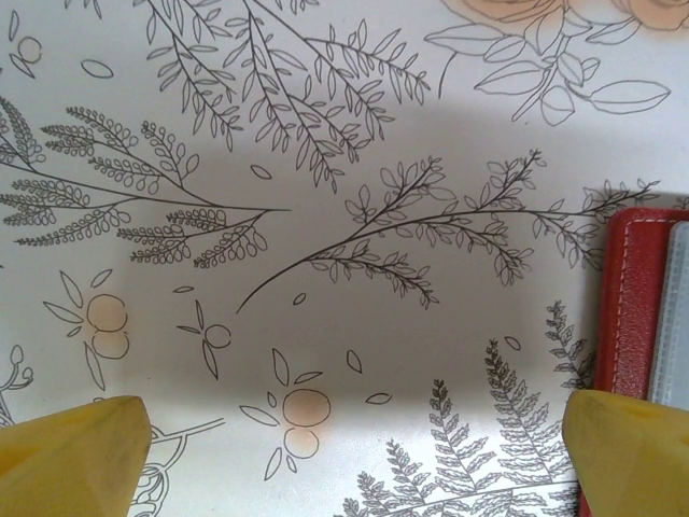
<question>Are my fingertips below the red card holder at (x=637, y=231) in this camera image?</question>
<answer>Yes</answer>
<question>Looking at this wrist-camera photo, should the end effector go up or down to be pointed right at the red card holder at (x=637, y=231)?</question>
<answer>Up</answer>
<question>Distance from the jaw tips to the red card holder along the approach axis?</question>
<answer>3.0 centimeters</answer>
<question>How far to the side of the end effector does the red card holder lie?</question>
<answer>Right 7.2 centimeters</answer>
